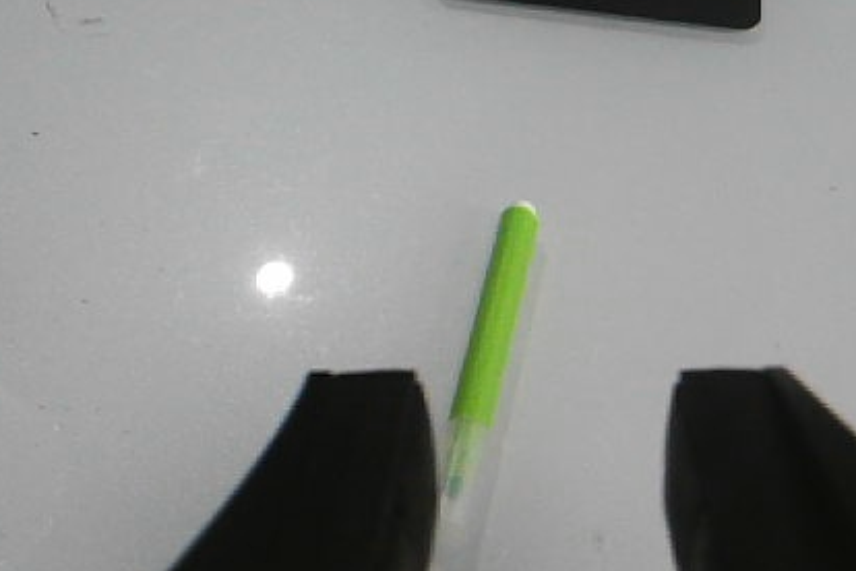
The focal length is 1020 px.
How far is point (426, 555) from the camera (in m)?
0.106
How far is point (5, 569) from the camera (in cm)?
33.8
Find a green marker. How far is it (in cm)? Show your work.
Pixel: (474, 410)
Opposite edges: (447, 518), (525, 203)
Size in the image = √((525 − 447)² + (518 − 203)²) = 325 px
Actual size ≈ 12.6 cm
Distance = focal length × actual size ÷ size in the image = 1020 × 12.6 ÷ 325 = 39.5 cm
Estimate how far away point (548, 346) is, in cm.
39.6
